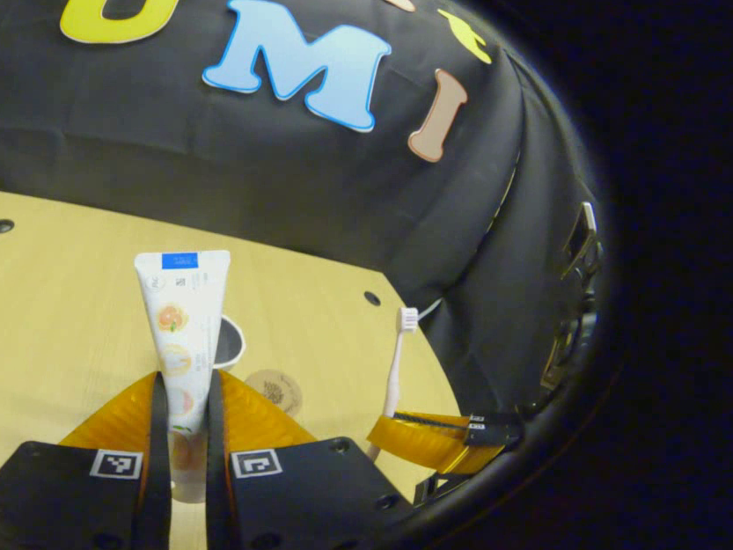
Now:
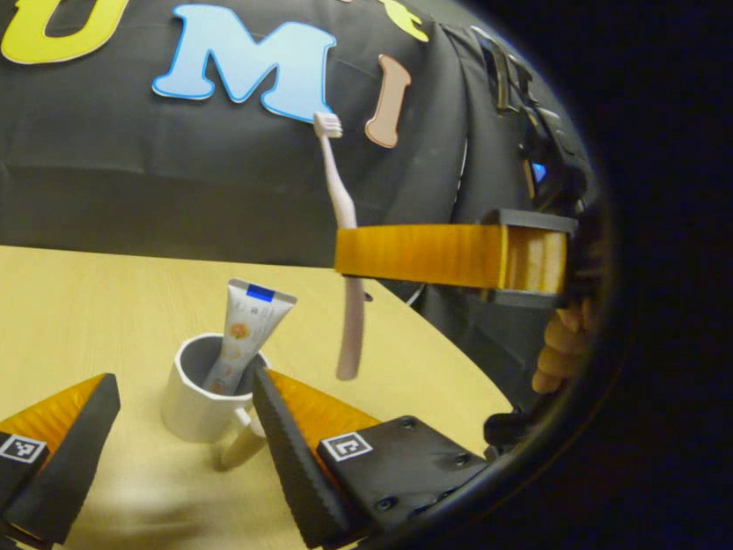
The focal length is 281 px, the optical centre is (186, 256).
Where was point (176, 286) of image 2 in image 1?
hidden
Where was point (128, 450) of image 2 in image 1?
hidden
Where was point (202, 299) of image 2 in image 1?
hidden
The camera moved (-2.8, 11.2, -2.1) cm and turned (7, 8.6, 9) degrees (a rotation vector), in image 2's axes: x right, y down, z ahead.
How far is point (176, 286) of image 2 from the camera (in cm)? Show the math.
Same point in image 1: hidden, so can't triangulate
Depth ~ 54.2 cm
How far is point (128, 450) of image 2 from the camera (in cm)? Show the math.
Same point in image 1: hidden, so can't triangulate
Depth ~ 22.0 cm
